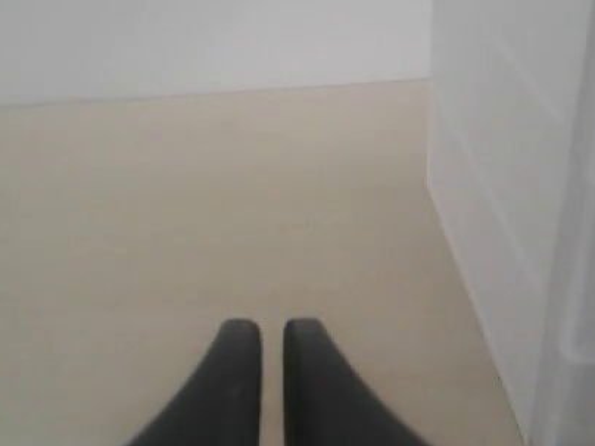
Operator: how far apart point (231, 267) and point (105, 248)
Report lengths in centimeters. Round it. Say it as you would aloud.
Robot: Nine centimetres.
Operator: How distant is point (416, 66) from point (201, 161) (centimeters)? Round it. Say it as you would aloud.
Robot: Twenty-two centimetres.
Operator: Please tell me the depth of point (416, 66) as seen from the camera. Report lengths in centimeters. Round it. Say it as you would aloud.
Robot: Sixty-five centimetres.
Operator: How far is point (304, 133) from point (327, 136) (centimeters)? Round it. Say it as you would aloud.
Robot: Two centimetres.
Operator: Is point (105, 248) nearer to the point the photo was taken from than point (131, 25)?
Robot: Yes.
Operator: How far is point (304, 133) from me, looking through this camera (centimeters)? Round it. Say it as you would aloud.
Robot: Fifty-eight centimetres.
